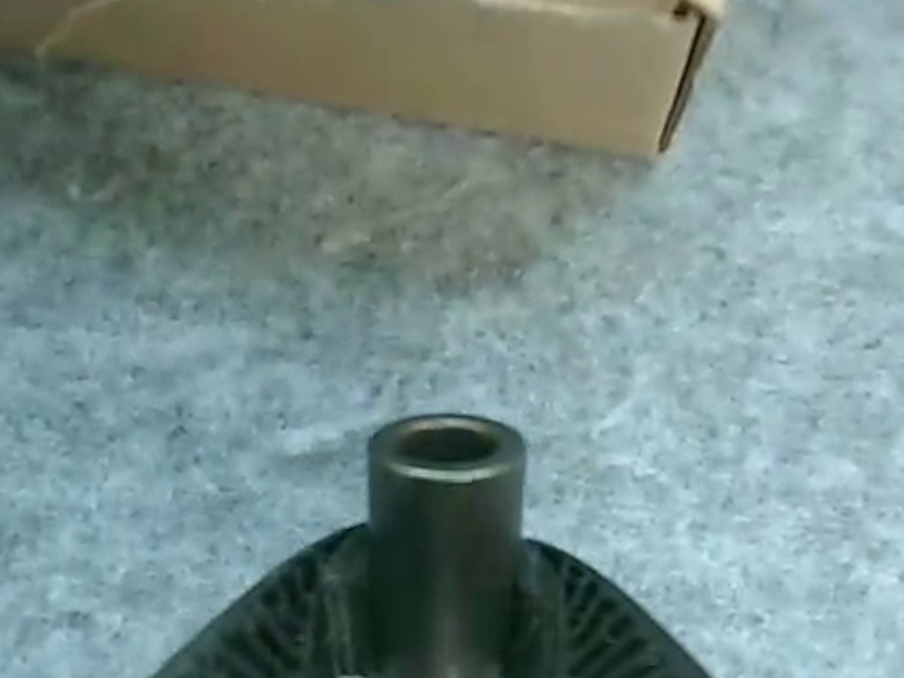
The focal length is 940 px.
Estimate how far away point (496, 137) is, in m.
0.168
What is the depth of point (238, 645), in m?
0.099
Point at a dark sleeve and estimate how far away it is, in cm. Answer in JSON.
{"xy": [441, 559], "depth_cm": 10.9}
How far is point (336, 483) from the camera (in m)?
0.163
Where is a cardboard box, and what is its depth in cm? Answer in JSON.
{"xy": [428, 55], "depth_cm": 13.7}
